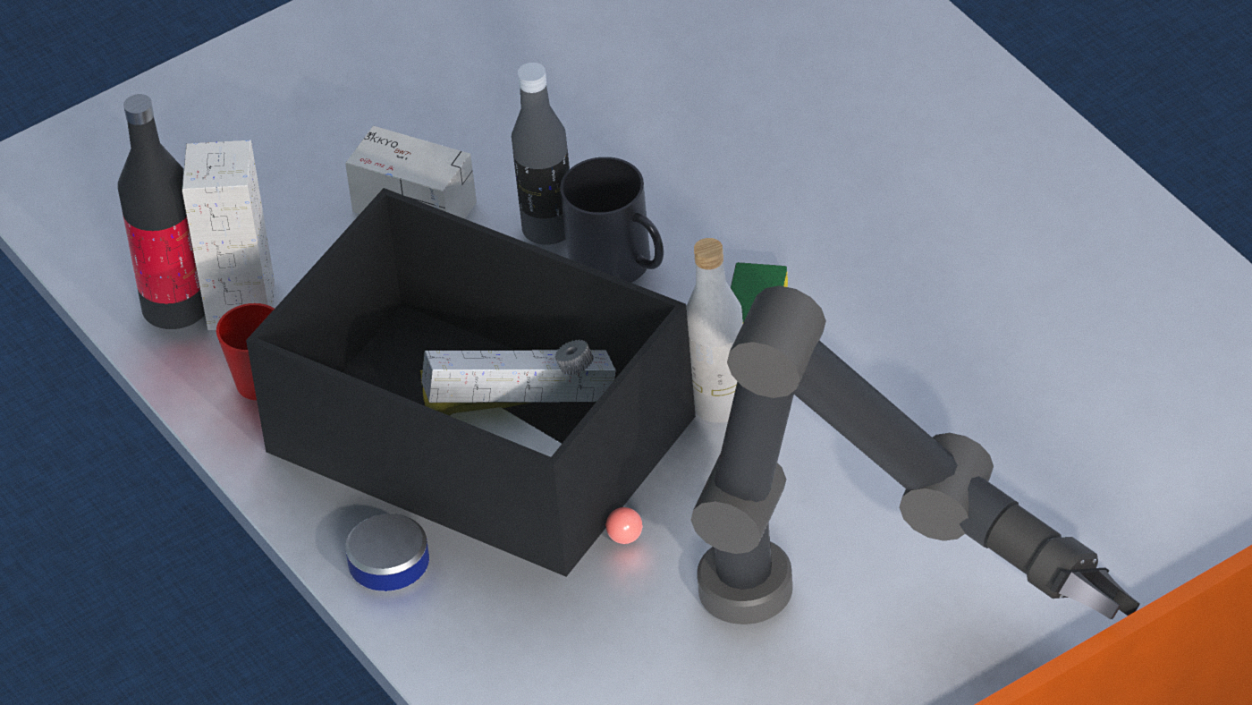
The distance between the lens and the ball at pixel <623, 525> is 5.1 m.
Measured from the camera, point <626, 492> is 5.1 m away.
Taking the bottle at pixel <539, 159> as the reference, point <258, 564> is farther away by 0.8 m.
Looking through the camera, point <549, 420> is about 5.2 m away.
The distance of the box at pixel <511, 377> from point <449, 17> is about 0.7 m.
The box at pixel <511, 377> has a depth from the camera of 5.1 m.
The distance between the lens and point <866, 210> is 5.4 m.
